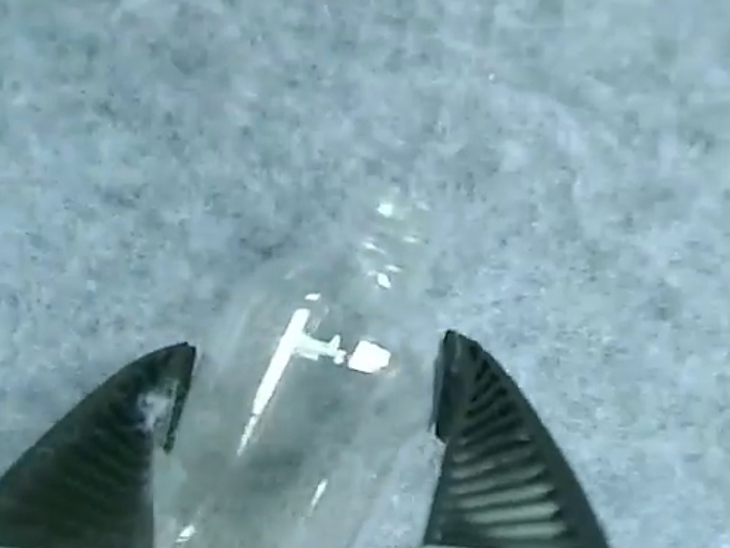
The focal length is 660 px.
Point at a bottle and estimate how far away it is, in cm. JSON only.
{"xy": [305, 404], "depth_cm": 14.2}
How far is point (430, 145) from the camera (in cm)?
12.5
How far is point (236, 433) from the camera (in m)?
0.14
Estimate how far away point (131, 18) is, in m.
0.12
